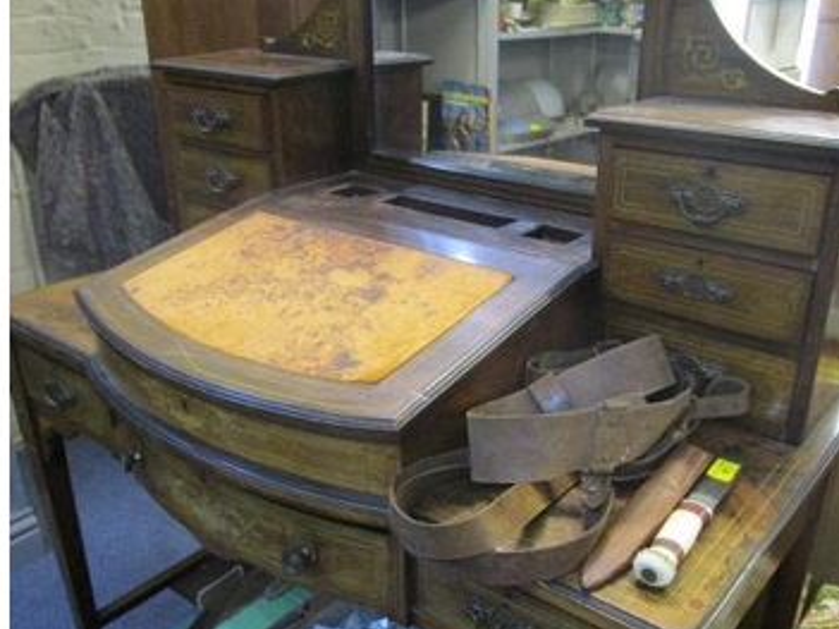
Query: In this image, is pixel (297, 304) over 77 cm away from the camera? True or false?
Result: True.
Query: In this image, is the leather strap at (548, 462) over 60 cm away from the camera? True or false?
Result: True.
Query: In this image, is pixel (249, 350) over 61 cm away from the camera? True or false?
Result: True.
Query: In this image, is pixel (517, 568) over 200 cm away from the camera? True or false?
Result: False.
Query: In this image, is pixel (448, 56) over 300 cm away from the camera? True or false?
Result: False.
